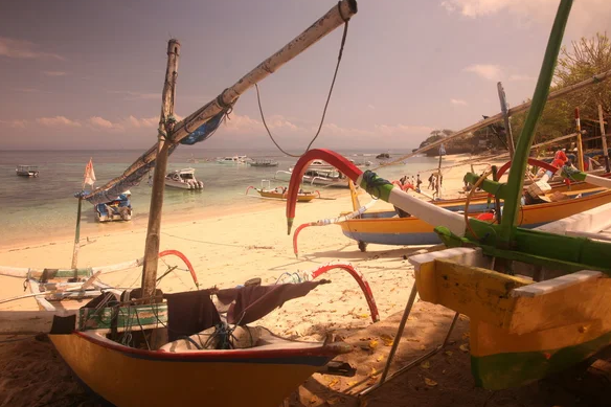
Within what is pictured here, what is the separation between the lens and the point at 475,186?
3077 mm

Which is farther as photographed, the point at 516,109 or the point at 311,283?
the point at 516,109

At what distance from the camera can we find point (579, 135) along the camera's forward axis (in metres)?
10.6

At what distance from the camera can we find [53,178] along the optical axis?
53.4 meters

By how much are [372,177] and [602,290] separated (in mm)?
2075

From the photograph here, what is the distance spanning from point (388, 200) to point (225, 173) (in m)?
63.9

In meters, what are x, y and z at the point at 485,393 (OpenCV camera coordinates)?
(1.70, 1.79, 3.35)

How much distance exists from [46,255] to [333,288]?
42.3ft

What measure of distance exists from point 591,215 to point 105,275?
39.7ft

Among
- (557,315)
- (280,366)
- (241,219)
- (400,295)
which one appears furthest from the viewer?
(241,219)

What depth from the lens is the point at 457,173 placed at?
48337 millimetres

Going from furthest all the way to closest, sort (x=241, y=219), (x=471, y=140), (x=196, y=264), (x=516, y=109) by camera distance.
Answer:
(x=471, y=140) → (x=241, y=219) → (x=196, y=264) → (x=516, y=109)

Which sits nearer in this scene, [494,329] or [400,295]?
[494,329]

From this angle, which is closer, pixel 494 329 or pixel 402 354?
pixel 494 329

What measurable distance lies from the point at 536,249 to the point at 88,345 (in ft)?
13.7

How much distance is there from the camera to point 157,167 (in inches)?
172

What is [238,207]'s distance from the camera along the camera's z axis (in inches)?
1127

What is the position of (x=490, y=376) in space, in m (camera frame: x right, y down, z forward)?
(1.32, 1.23, 2.55)

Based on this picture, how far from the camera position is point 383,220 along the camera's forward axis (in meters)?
10.5

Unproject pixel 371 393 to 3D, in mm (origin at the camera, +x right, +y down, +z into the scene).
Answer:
(655, 1879, 3511)

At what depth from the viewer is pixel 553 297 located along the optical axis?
2107 mm

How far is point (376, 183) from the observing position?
12.3ft

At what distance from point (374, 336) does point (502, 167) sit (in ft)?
10.1
